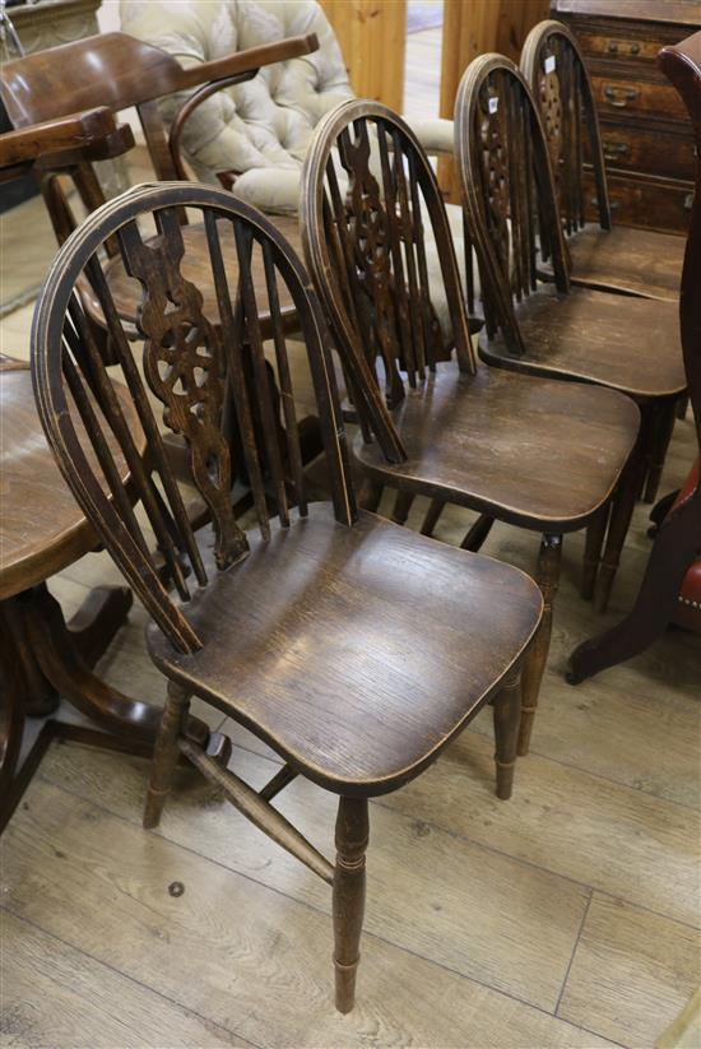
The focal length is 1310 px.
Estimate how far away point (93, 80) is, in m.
1.999
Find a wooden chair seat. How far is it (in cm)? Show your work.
Location: (352, 645)
Opposite edges: (153, 657), (532, 634)
Span in the image = √((532 - 153)² + (657 - 634)²) = 380 px
Physical span ≈ 41.8 cm
Depth = focal length · physical span / span in the image = 1310 · 41.8 / 380 = 144.1 cm
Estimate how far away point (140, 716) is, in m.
1.795
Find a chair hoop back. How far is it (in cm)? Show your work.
Location: (181, 385)
Opposite edges: (166, 182), (193, 649)
Span in the image = √((193 - 166)² + (649 - 182)²) = 468 px
Physical span ≈ 50.5 cm
Depth = focal length · physical span / span in the image = 1310 · 50.5 / 468 = 141.4 cm
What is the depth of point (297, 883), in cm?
168.9
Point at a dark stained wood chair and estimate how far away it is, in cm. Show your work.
Location: (287, 584)
Opposite edges: (102, 208), (351, 1005)
Span in the image = √((351 - 102)² + (1005 - 208)²) = 835 px
Physical span ≈ 91.2 cm
Depth = focal length · physical span / span in the image = 1310 · 91.2 / 835 = 143.1 cm
